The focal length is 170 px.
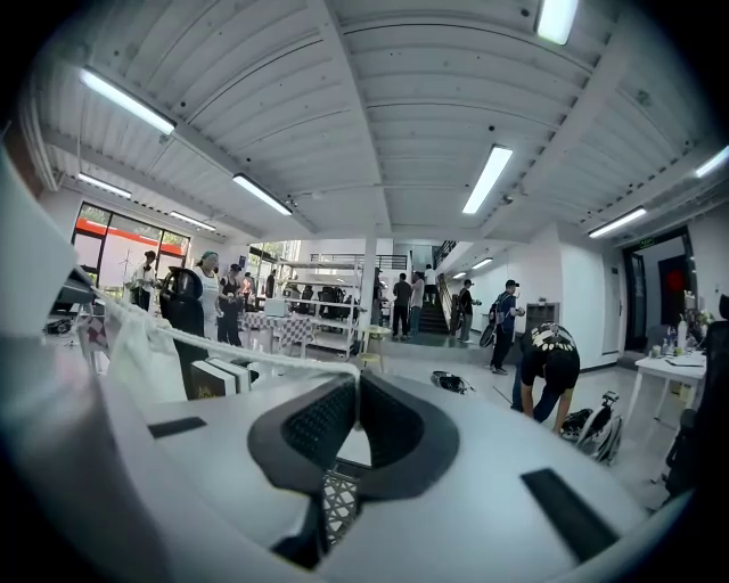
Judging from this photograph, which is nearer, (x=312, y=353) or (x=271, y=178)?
(x=271, y=178)

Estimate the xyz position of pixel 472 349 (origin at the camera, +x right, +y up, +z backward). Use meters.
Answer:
(2.361, -1.334, -3.180)

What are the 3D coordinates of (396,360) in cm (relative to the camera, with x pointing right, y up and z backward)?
(70.4, -146.8, -321.9)

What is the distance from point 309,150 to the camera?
5.859 feet

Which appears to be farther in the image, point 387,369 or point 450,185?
point 387,369

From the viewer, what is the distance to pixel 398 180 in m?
2.270

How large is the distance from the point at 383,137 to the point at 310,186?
146.8 centimetres

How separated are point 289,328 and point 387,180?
100.42 inches

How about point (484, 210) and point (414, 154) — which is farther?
point (484, 210)

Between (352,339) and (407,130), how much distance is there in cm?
360.9

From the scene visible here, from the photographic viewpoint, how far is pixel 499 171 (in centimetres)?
124.5

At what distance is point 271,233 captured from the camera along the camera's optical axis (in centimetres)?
435.9

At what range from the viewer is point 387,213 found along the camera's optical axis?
290.1 cm

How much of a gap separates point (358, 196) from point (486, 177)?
1979mm

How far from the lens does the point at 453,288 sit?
16.677 feet

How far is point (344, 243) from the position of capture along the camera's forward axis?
200.02 inches

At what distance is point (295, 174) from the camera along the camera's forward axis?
7.370 ft

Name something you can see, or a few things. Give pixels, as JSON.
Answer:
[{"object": "bag", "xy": [131, 354]}]
